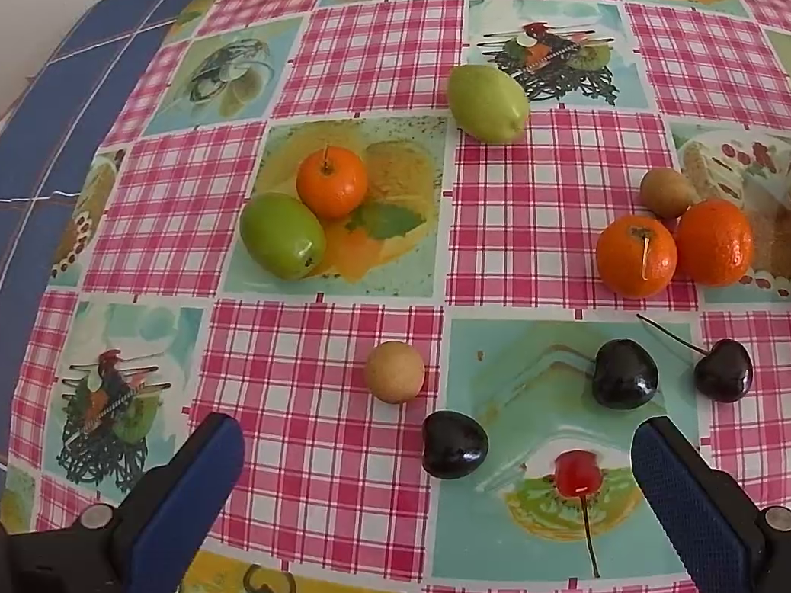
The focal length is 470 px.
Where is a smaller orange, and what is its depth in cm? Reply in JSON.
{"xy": [331, 182], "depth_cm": 22.1}
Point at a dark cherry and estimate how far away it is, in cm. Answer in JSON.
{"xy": [453, 445], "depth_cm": 17.0}
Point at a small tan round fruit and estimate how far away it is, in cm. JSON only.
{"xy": [396, 370], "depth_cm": 18.4}
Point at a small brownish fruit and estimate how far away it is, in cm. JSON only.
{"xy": [667, 193], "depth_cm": 20.3}
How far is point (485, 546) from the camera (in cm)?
16.8
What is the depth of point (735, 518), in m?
0.062
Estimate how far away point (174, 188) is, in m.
0.272
